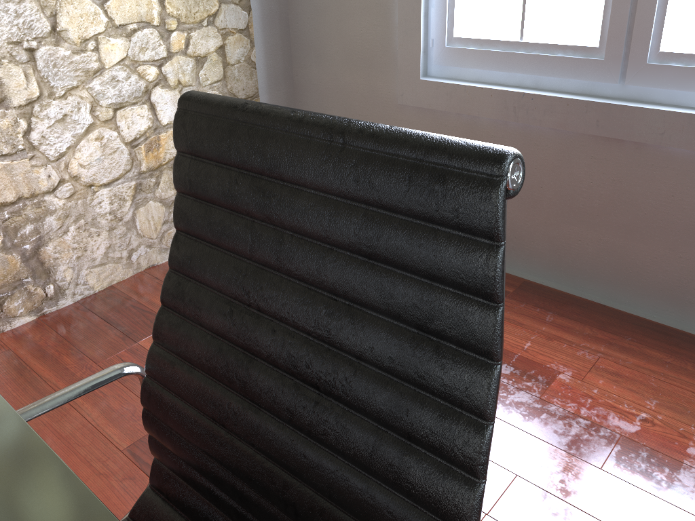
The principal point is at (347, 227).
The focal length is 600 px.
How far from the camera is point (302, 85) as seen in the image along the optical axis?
281 centimetres

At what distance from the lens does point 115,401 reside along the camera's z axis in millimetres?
1743

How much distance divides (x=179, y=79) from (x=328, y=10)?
0.70m

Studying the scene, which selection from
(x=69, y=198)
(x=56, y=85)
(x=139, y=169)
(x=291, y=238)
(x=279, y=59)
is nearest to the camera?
(x=291, y=238)

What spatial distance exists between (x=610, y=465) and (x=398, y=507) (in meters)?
1.13

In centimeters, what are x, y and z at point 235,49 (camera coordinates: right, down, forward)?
(-47, -75, 252)

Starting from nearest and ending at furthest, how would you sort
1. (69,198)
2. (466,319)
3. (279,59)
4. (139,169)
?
(466,319) → (69,198) → (139,169) → (279,59)

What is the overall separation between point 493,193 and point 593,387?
4.85 ft

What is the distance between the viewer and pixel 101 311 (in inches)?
86.2

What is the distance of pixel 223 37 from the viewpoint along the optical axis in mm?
2462

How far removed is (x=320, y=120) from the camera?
22.3 inches

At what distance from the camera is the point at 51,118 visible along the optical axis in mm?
2022

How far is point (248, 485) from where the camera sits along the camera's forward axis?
0.69 metres

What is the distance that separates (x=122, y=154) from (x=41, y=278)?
530mm

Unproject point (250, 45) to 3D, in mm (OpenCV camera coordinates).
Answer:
(-417, -779, 2574)

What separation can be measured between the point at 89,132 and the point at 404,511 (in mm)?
1951

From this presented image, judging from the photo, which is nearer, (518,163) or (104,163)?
(518,163)

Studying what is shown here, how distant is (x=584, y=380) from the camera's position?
5.74ft

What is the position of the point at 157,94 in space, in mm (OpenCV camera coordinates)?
(-723, -505, 2291)

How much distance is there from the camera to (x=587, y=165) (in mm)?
2039

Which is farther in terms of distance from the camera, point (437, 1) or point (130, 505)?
point (437, 1)

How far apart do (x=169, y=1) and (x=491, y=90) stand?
1.24 m

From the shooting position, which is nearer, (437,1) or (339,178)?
(339,178)
